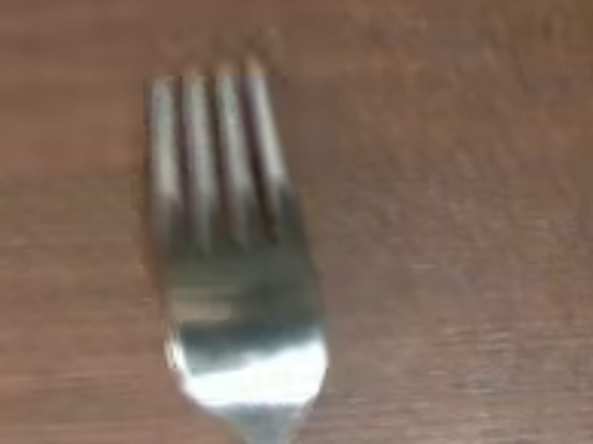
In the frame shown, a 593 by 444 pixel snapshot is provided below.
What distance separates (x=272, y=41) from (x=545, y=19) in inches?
2.00

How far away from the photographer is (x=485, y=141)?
188mm

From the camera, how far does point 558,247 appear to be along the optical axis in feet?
0.62

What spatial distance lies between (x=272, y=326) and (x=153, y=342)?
2.9 centimetres

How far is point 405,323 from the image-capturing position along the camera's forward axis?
0.622 feet

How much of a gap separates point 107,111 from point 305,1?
0.04m

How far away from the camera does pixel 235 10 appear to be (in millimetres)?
185

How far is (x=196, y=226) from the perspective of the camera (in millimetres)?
177

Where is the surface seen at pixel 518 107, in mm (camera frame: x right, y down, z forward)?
(42, -21, 187)

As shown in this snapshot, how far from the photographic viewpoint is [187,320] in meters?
0.17

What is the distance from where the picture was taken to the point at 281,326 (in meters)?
0.17

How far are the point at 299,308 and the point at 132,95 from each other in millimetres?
50

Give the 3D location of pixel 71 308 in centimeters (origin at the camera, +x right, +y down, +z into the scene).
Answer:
(-4.2, 1.7, 18.7)

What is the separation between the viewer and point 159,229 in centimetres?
18.1
